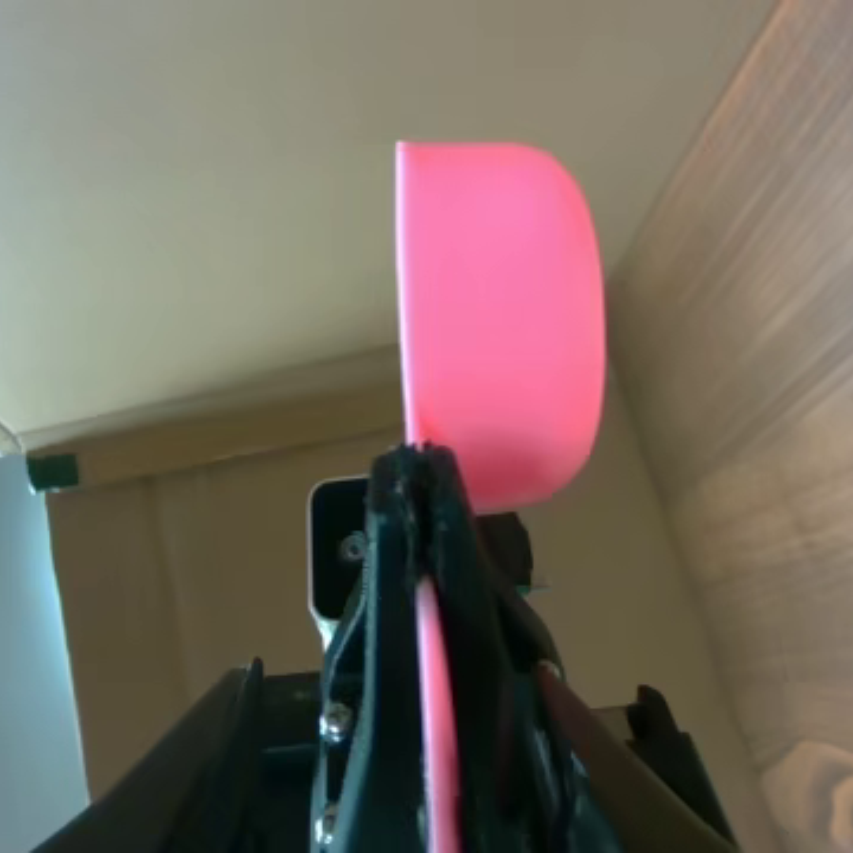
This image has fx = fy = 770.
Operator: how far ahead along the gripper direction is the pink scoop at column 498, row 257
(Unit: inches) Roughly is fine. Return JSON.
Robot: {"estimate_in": 2}
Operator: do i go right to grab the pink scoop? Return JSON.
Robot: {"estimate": true}
